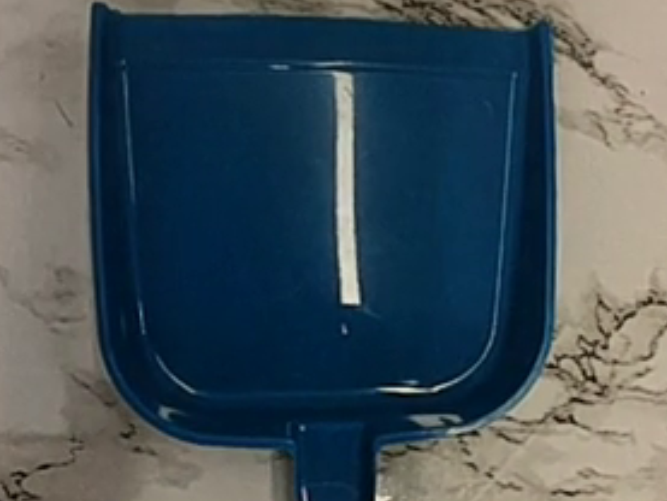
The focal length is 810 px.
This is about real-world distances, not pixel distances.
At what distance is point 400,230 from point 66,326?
0.312 ft

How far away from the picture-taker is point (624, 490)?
0.227 metres

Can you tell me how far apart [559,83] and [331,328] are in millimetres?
98

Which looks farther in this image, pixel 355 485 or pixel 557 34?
pixel 557 34

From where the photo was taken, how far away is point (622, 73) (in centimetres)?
23.1

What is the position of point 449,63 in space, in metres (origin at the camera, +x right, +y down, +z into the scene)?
(0.032, -0.052, 0.220)

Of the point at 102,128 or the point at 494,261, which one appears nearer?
the point at 102,128

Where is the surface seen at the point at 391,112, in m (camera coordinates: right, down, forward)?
(0.015, -0.037, 0.218)

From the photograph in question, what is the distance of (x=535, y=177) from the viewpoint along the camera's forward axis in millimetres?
216

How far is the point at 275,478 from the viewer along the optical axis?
21.8 cm

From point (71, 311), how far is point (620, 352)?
0.157 meters

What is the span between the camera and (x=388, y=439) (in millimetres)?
204

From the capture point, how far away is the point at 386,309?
0.715ft

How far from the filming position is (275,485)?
218 millimetres

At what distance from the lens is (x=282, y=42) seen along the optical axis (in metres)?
0.214

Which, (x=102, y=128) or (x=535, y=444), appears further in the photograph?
(x=535, y=444)

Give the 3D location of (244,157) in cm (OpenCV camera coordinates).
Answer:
(-2.4, -2.4, 21.3)

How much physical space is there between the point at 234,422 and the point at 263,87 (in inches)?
3.44

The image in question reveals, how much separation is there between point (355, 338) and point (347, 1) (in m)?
0.095

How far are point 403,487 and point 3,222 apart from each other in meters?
0.133

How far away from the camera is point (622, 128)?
0.231 metres
